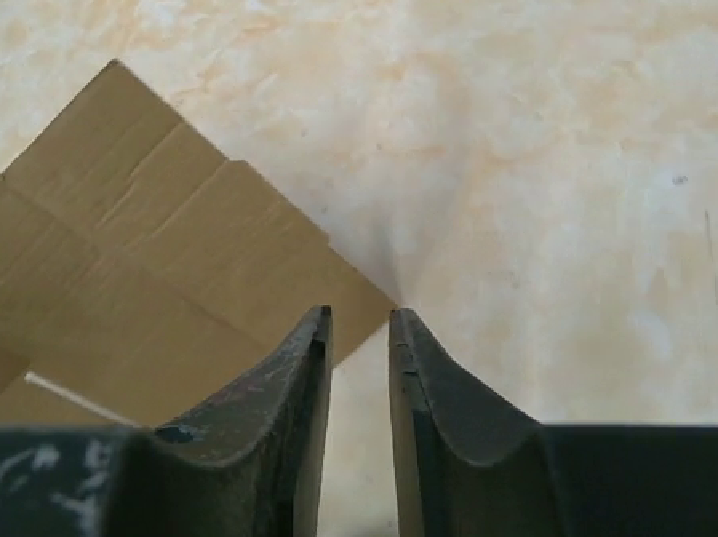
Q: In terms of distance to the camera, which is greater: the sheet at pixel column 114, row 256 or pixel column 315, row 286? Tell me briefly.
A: Pixel column 315, row 286, by depth.
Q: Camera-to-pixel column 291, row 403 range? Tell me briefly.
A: Roughly 9.3 centimeters.
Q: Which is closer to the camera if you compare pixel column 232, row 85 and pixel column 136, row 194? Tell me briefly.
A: That would be pixel column 136, row 194.
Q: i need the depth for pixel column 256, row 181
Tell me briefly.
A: 25.3 centimeters.
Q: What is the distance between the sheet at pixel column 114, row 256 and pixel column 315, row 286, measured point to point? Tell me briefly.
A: Close to 9.0 centimeters.
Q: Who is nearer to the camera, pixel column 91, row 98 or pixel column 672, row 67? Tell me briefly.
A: That's pixel column 91, row 98.
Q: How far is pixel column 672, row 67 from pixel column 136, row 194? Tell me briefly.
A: It comes to 25.7 centimeters.
